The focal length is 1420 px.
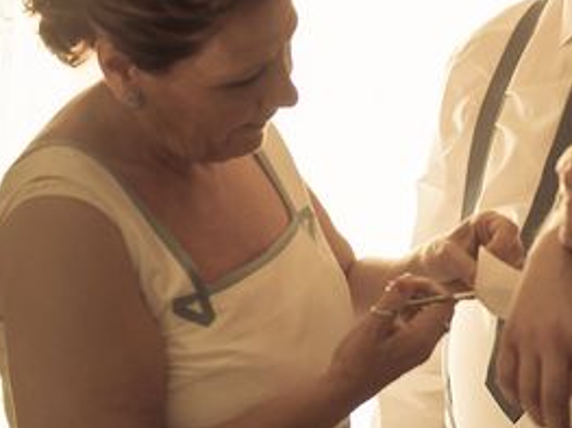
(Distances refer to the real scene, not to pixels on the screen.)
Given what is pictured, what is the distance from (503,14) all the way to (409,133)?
3.21 ft

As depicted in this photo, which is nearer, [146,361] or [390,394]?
[146,361]

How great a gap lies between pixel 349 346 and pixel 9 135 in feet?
6.31

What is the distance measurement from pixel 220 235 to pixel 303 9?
1.72m

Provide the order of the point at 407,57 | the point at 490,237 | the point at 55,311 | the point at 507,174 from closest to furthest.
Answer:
the point at 55,311
the point at 490,237
the point at 507,174
the point at 407,57

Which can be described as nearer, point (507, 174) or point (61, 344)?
point (61, 344)

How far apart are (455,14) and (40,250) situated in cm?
191

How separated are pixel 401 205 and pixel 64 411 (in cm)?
188

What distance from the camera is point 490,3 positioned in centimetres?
312

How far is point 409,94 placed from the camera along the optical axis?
3189 millimetres

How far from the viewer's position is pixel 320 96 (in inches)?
126

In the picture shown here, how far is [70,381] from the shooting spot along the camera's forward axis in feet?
4.55

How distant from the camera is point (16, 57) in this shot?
3238 millimetres

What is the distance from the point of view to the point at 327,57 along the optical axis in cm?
320

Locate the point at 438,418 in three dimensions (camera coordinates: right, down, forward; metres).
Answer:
(0.24, 0.32, 2.26)

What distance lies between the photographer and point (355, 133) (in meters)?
3.21

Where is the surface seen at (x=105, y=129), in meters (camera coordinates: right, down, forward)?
(-0.19, -0.09, 1.53)

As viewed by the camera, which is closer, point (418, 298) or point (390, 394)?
point (418, 298)

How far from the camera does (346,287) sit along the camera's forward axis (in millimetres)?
1722

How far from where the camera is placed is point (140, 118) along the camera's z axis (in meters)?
1.56

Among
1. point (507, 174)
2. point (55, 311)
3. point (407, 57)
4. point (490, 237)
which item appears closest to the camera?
point (55, 311)

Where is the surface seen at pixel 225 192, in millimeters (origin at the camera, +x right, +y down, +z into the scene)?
(-68, -25, 1625)

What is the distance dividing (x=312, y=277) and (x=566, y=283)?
0.45 m
